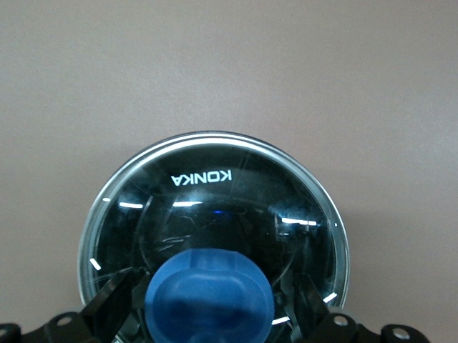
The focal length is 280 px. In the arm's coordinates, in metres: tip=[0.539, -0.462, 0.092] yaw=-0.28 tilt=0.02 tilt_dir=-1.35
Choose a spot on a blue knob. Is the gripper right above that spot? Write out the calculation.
Blue knob: at (209, 294)
Going straight down, the gripper lands at: (213, 279)
Gap right in the image ≈ 0.000 m
Gap up in the image ≈ 0.008 m (measured in the arm's xy plane; from this camera angle, the point appears below the landing spot)
Image right, in the arm's axes = (cos(yaw), sin(yaw)) = (cos(-0.28), sin(-0.28)) = (0.961, -0.276)
Image up, in the arm's axes = (-sin(yaw), cos(yaw)) = (0.276, 0.961)
Move = gap right × image right + gap up × image up = 0.000 × (0.961, -0.276) + 0.008 × (0.276, 0.961) = (0.002, 0.008) m
Goal = tip + move = (0.539, -0.462) + (0.002, 0.008) = (0.541, -0.454) m
Distance to move = √(0.002² + 0.008²) = 0.008 m
Lined up (within 0.02 m)? 0.008 < 0.02, so yes
